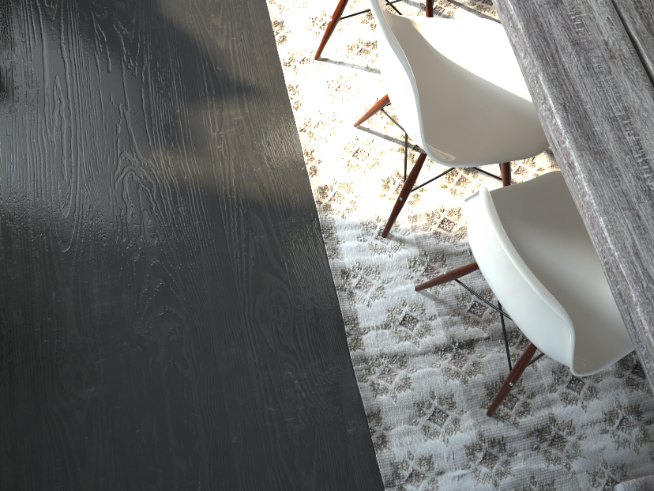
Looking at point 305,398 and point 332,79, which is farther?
point 332,79

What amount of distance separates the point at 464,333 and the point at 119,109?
1.24 m

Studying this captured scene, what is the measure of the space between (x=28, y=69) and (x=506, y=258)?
167 cm

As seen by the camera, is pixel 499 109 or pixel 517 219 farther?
pixel 499 109

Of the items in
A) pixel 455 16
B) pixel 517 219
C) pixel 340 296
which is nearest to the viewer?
pixel 517 219

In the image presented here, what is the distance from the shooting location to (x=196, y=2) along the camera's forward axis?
237cm

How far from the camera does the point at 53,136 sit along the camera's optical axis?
2119 mm

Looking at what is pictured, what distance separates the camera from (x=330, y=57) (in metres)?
2.30

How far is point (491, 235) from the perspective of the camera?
4.42ft

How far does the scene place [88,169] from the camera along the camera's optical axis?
2.08m

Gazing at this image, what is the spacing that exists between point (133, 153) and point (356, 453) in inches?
42.7

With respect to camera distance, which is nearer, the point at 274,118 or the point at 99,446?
the point at 99,446

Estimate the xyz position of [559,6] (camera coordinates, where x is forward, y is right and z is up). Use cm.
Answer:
(143, 48, 49)

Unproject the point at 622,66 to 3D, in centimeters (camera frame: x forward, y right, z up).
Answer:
(138, 59, 36)

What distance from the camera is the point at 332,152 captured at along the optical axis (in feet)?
7.09

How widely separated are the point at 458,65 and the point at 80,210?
3.73ft

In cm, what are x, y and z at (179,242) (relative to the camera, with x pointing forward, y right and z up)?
(201, -42, 1)

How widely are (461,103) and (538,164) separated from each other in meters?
0.53

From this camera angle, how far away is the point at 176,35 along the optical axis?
2305 millimetres

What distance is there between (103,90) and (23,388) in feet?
3.08

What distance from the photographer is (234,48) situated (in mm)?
2298

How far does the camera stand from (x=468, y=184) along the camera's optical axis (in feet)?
7.04

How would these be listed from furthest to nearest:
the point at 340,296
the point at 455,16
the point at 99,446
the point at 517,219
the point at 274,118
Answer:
the point at 455,16 > the point at 274,118 > the point at 340,296 > the point at 99,446 > the point at 517,219
